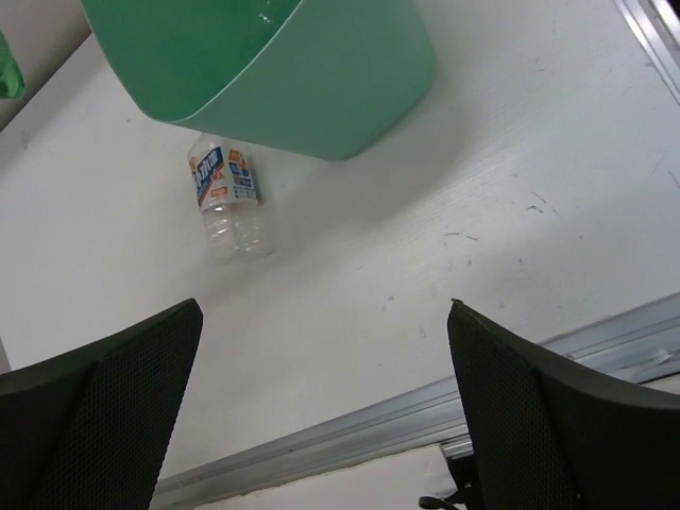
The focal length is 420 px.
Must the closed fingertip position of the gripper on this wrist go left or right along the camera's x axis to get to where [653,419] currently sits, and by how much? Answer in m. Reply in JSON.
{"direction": "right", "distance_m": 0.046}

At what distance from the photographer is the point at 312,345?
1.763 feet

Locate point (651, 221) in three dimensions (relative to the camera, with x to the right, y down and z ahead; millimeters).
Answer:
(290, -37, 383)

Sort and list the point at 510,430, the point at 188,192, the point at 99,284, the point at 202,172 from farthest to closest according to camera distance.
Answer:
the point at 99,284, the point at 188,192, the point at 202,172, the point at 510,430

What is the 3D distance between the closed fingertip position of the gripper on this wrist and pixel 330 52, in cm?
21.3

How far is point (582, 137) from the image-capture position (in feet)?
1.318

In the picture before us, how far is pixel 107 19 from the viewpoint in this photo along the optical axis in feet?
1.016

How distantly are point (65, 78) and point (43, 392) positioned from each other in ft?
2.702

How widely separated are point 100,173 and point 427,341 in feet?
1.920

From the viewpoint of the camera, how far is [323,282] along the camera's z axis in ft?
1.724

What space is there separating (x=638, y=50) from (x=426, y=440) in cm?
45.3

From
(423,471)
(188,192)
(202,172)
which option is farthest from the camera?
(188,192)

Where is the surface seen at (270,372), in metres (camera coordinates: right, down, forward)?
(-0.095, 0.151, 0.566)

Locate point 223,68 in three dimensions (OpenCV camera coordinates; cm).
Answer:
(-11.9, -19.6, 42.1)

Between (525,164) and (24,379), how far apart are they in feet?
1.455

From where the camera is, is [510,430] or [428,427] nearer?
[510,430]

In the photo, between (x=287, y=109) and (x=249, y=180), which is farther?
(x=249, y=180)

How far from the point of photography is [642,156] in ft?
1.257

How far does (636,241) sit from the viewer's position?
0.388m

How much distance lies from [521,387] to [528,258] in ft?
1.226

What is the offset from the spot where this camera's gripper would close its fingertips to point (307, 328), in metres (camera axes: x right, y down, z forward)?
(-0.036, 0.071, 0.389)

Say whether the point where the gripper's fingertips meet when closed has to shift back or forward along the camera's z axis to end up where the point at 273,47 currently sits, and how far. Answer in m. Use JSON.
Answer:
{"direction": "forward", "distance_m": 0.098}

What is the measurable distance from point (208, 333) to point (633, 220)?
1.761ft

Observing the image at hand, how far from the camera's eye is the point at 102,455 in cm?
8.9

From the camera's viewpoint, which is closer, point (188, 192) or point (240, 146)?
point (240, 146)

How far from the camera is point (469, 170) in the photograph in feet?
1.465

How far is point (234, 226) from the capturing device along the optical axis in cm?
52.1
